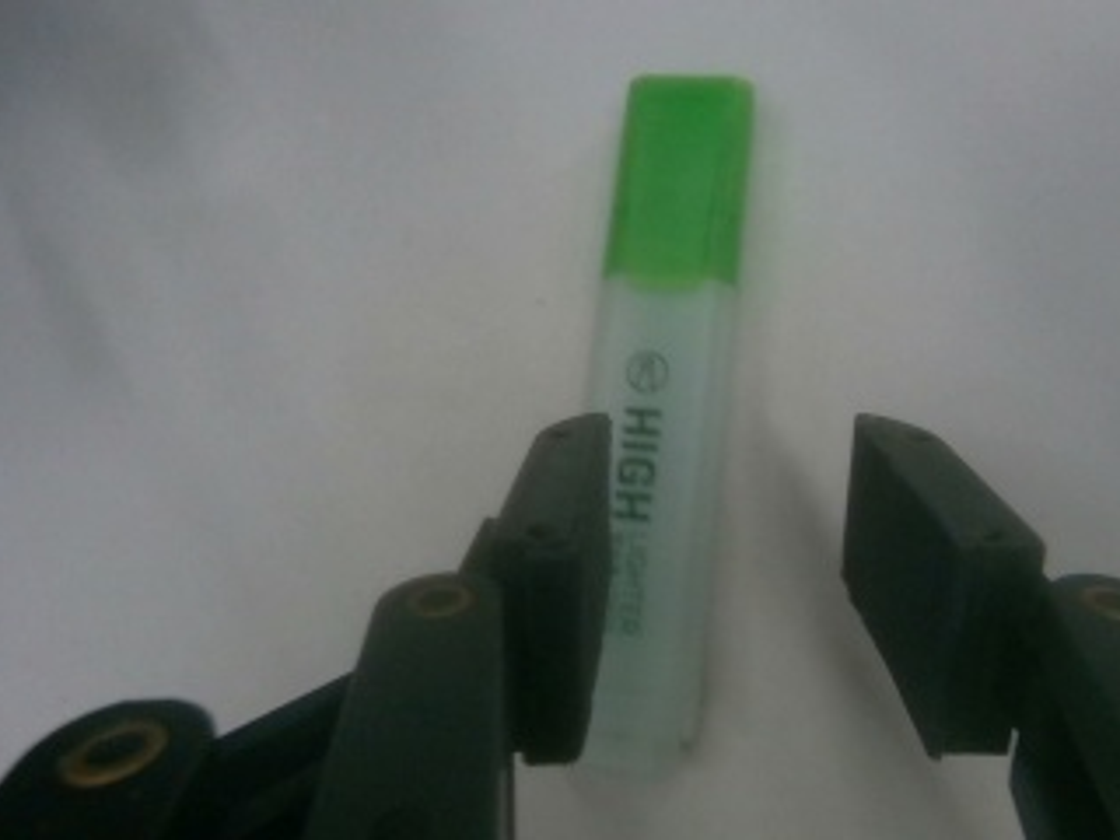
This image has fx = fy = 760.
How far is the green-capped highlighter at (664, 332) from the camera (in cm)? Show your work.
Actual size ≈ 12.0 cm
Opposite edges: (627, 769), (686, 79)
Apparent size = √((686 − 627)² + (769 − 79)²) = 693 px
Distance = focal length × actual size / apparent size = 760 × 12.0 / 693 = 13.2 cm
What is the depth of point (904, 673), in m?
0.082
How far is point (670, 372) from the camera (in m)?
0.133
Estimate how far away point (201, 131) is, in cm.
17.1
